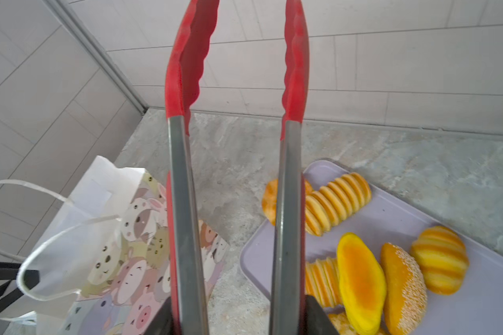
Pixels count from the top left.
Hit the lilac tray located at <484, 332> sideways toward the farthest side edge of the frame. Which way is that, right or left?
Left
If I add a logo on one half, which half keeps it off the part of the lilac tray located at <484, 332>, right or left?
Left
